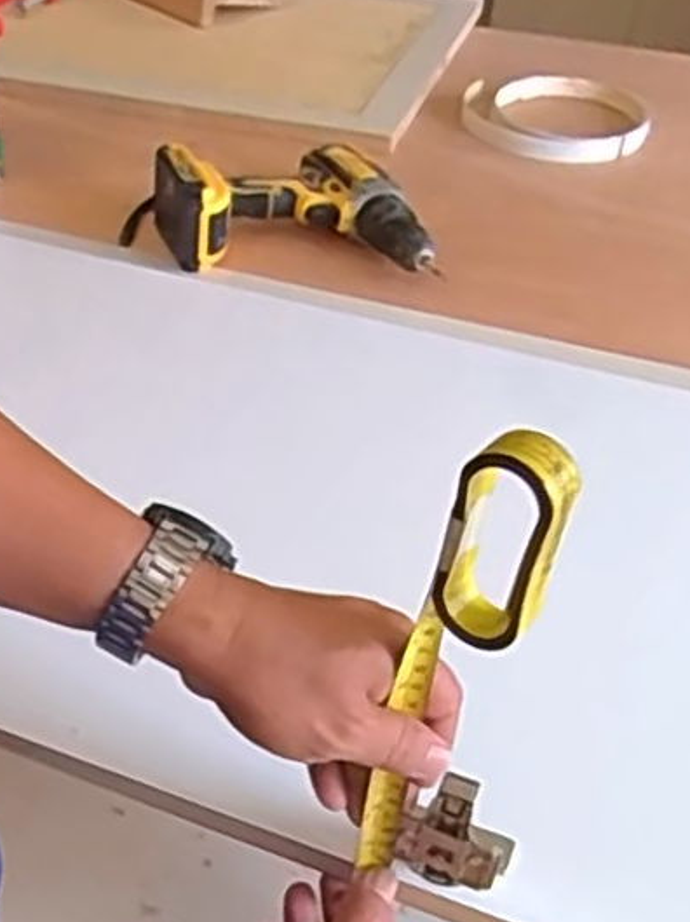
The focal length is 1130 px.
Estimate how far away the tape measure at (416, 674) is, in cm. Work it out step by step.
Endpoints: (515, 429), (430, 882)
True size: about 18.0 cm
Size in pixels = sqrt((515 - 430)^2 + (882 - 429)^2) = 461 px
Distance = focal length * true size / size in pixels = 1130 * 18.0 / 461 = 44.1 cm
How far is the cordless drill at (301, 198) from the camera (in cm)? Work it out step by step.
Endpoints: (119, 241), (433, 241)
True size: about 28.2 cm
Size in pixels = 433 - 119 = 314 px
Distance = focal length * true size / size in pixels = 1130 * 28.2 / 314 = 101.5 cm
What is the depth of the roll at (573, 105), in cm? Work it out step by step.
Endpoints: (460, 104), (649, 132)
True size: about 20.6 cm
Size in pixels = sqrt((649 - 460)^2 + (132 - 104)^2) = 191 px
Distance = focal length * true size / size in pixels = 1130 * 20.6 / 191 = 121.9 cm
